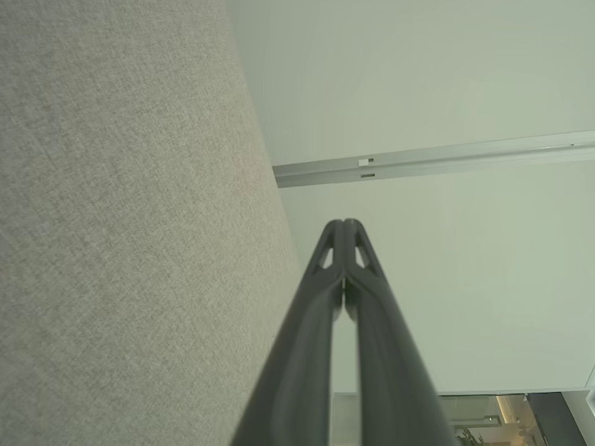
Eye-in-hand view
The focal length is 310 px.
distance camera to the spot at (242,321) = 0.302 m.
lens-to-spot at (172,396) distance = 0.210 m.
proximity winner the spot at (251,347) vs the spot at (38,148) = The spot at (38,148).
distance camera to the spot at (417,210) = 0.750 m.
